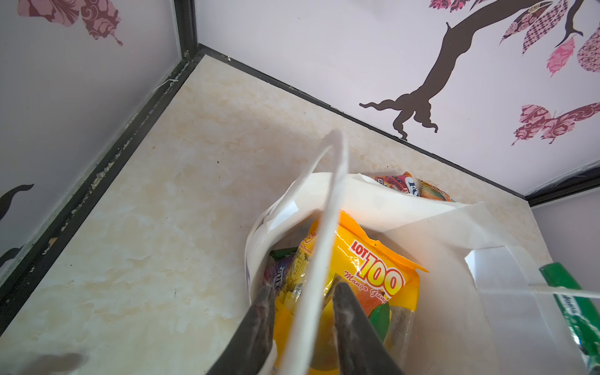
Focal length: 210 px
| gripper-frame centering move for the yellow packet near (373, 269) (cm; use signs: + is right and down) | (6.8, 7.1) |
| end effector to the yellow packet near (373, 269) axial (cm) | 7.7 |
